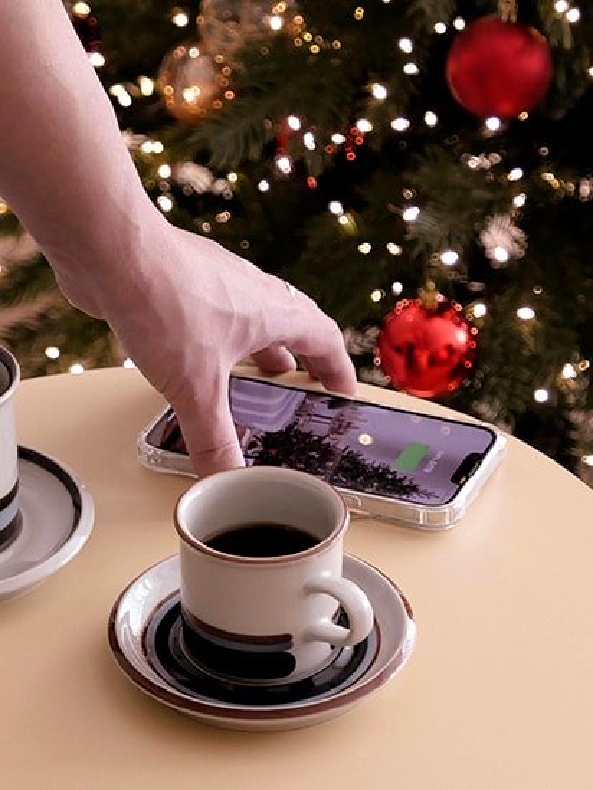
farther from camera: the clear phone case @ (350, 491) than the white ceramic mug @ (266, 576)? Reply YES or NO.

YES

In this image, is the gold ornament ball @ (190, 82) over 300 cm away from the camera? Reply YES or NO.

NO

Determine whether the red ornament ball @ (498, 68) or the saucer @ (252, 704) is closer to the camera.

saucer

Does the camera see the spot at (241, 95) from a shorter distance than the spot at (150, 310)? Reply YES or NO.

NO

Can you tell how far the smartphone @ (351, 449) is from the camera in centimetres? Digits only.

91.4

